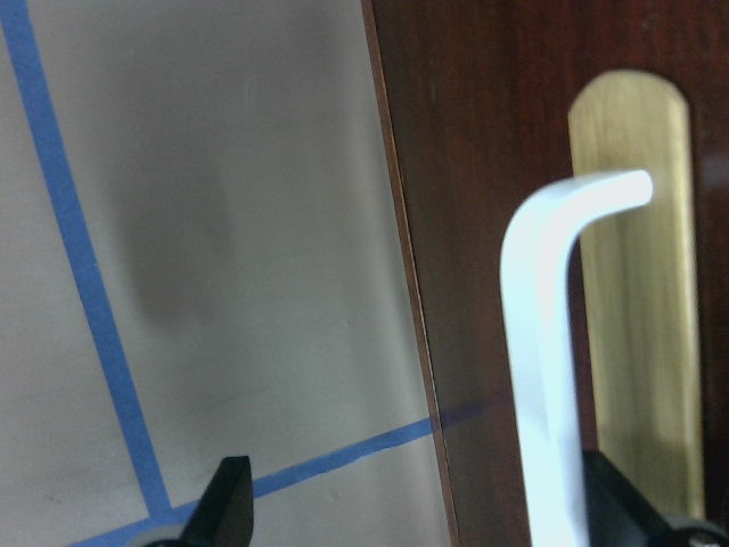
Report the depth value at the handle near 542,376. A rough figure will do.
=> Close to 11 centimeters.
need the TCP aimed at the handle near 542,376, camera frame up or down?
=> The answer is up.
